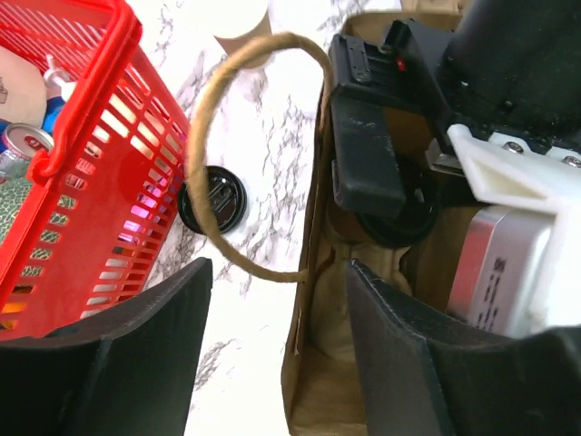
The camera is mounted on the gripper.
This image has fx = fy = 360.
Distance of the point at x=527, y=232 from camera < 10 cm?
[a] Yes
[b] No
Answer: [a]
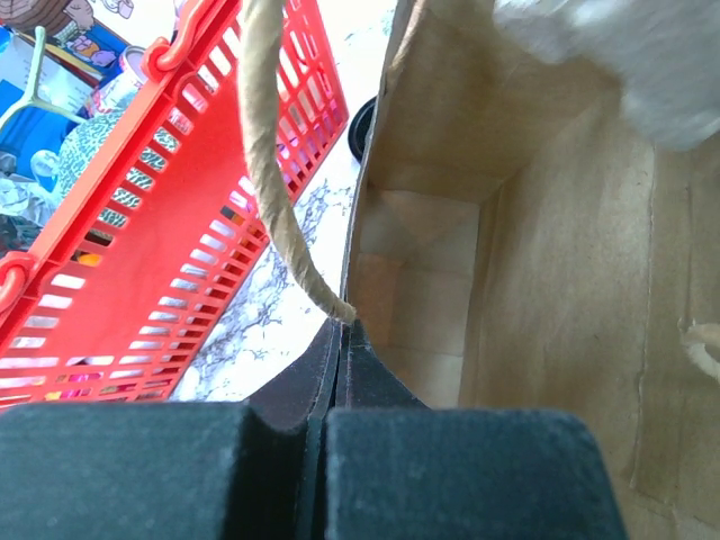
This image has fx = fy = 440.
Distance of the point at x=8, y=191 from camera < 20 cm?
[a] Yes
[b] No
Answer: [b]
